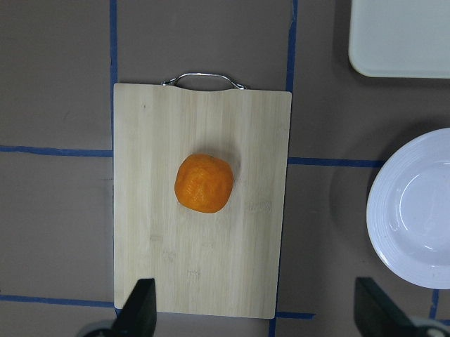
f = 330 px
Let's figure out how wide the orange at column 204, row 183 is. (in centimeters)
The span of the orange at column 204, row 183 from edge to edge is 7.0cm.
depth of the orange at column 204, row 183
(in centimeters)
The z-distance from the camera to the orange at column 204, row 183 is 38.9cm.
